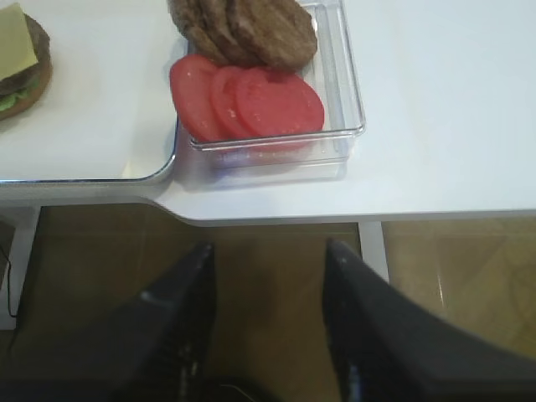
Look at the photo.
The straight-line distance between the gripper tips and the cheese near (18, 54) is 13.7 inches.
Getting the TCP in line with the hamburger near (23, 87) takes 8.4 inches to the left and 0.9 inches up.
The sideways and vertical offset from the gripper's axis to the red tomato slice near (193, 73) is 2.3 inches to the left and 1.6 inches up.
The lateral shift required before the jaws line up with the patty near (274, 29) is 0.2 inches to the right.
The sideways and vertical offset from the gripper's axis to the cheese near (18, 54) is 8.4 inches to the left and 2.0 inches up.
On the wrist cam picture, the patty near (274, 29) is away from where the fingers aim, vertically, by 2.8 inches up.
